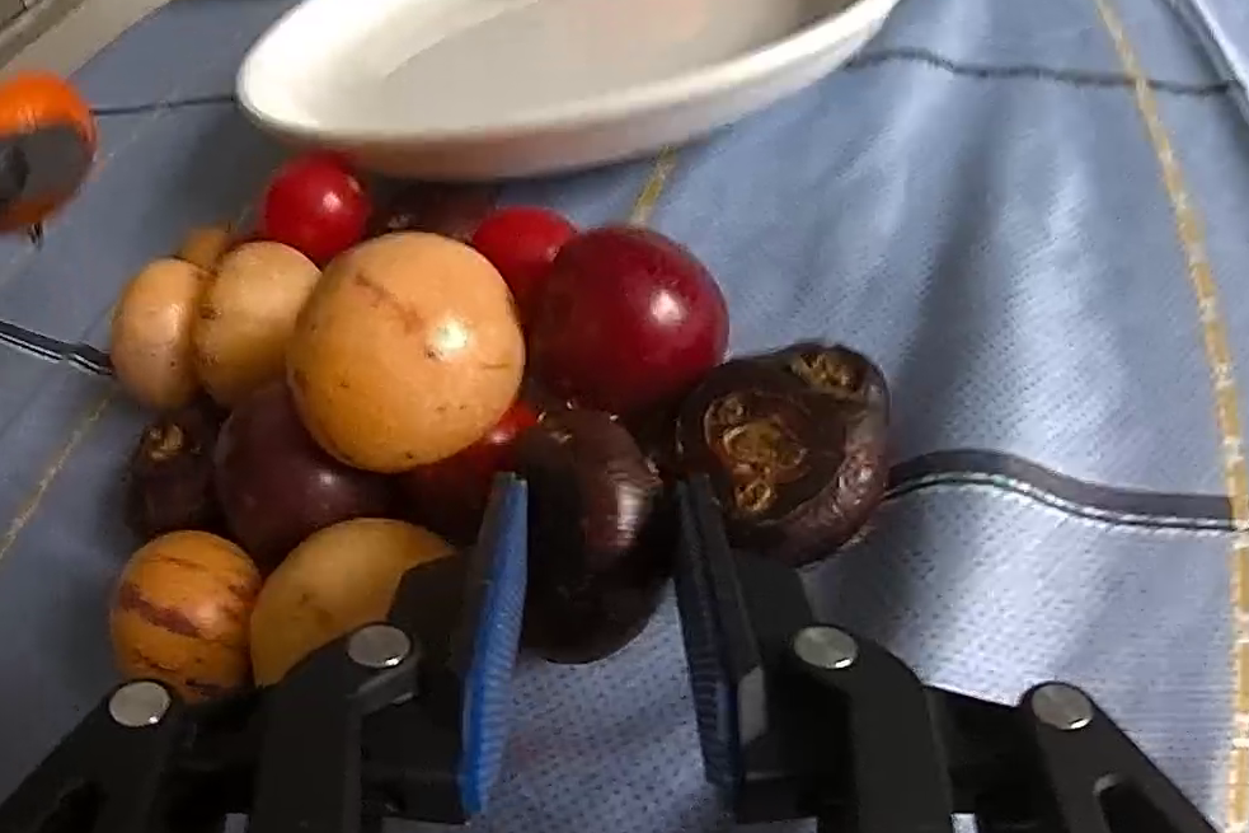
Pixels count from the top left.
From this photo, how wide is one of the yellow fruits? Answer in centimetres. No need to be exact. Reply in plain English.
Close to 4 cm.
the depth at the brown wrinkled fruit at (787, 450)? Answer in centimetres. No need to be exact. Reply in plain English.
That's 13 cm.
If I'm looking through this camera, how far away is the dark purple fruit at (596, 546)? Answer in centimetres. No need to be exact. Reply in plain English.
It's 11 cm away.
